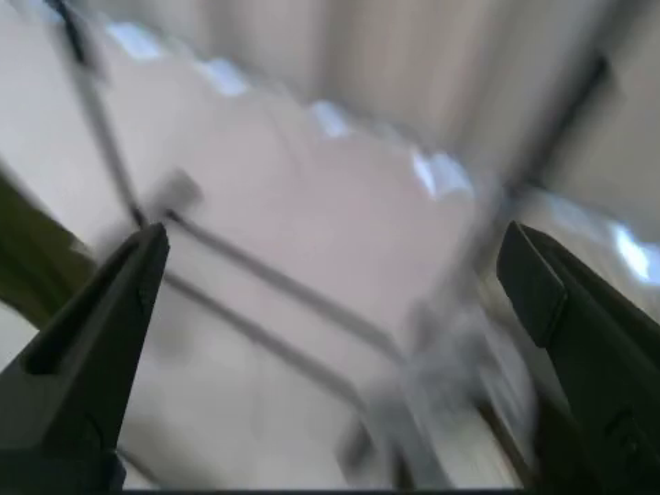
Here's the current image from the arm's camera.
Taking pixel (271, 266) as the reference, pixel (289, 120) is farther away by 33 cm.
Taking pixel (655, 90) as the reference, pixel (193, 116) is farther away by 41 cm.
Looking through the camera, pixel (609, 246) is about 126 cm away.
The 3D distance between pixel (391, 200) and pixel (655, 90) comes to 63 cm.
Seen from the camera, pixel (365, 109) lies at a depth of 141 cm.
Pixel (609, 246) and pixel (289, 120) sit about 100 cm from each other.
From where the picture was taken, pixel (391, 200) is about 128 cm away.
